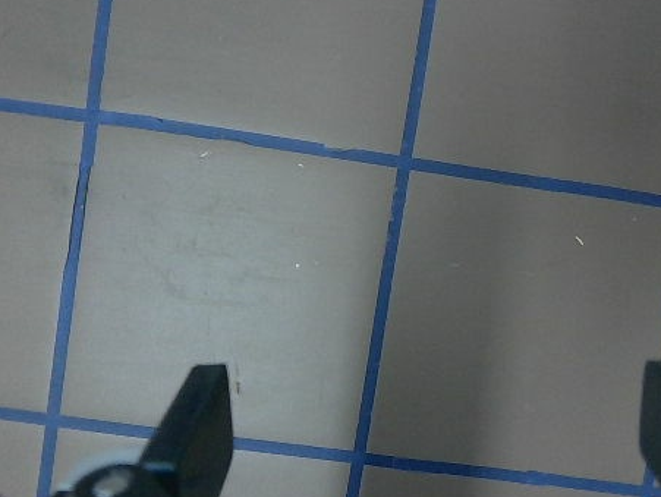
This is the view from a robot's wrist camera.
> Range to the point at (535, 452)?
Around 54.6 centimeters.
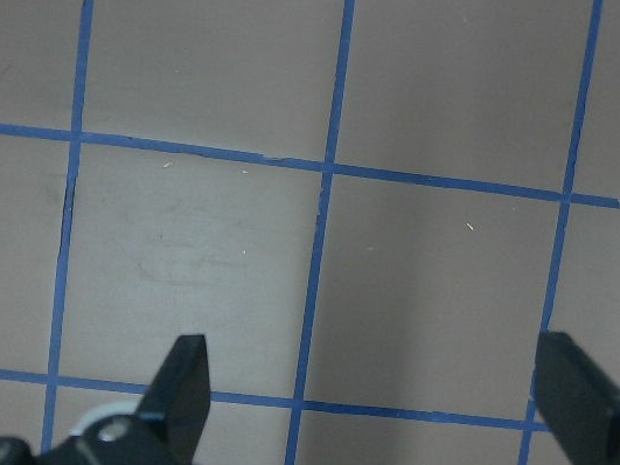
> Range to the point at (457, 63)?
Around 52.8 centimeters.
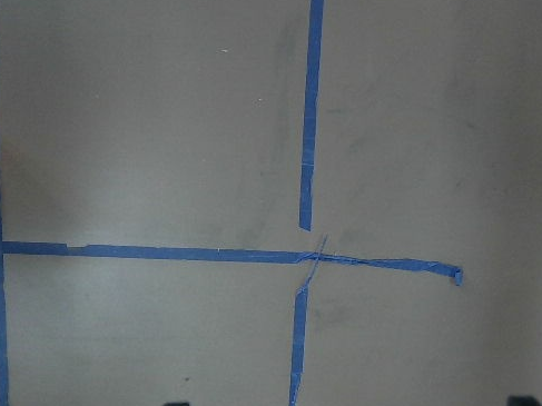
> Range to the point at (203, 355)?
Around 44.4 centimeters.
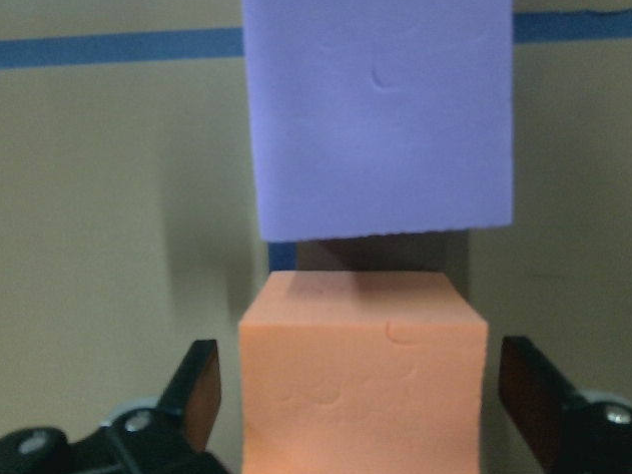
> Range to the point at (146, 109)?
Around 16.5 centimeters.
